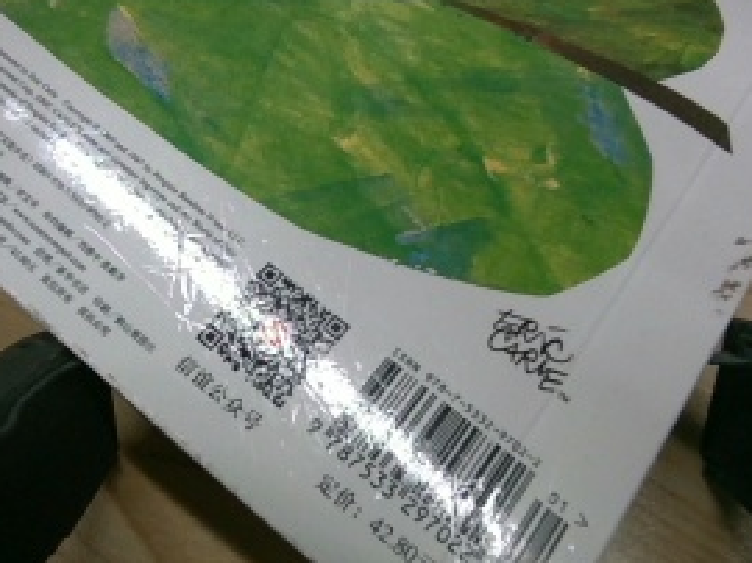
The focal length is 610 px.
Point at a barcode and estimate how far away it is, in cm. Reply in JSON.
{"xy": [483, 477], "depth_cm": 7.9}
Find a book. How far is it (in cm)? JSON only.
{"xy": [380, 199], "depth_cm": 9.4}
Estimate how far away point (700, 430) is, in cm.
9.7
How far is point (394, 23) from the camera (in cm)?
10.7
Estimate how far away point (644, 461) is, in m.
0.073
